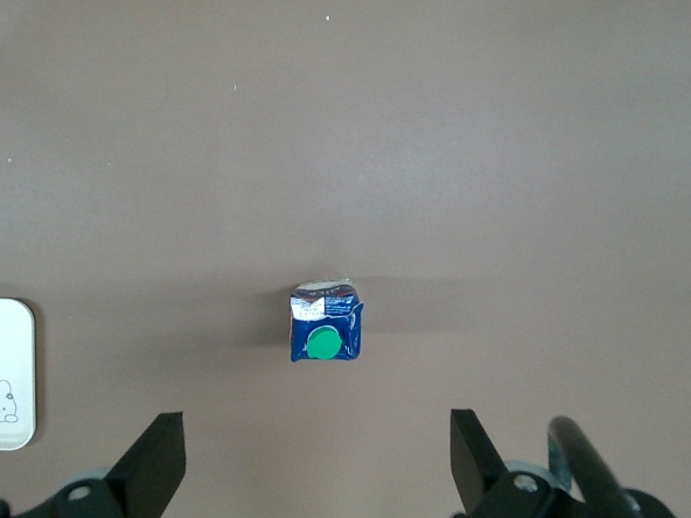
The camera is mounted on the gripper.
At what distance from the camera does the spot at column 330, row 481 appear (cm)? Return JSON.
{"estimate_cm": 67.2}

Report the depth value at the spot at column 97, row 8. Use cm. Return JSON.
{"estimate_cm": 59.3}

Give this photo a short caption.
Small blue carton between gripper fingers

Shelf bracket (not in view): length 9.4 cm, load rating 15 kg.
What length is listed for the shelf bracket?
The shelf bracket's listed length is 9.4 cm.

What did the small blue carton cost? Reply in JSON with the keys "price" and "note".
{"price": null, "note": "The photo doesn't show what the carton cost."}

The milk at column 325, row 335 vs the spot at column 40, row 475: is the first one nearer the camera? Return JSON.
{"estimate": true}

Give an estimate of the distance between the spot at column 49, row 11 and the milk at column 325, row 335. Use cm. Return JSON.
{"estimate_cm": 57.2}

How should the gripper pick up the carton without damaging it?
Grip its sides gently, without squeezing hard.

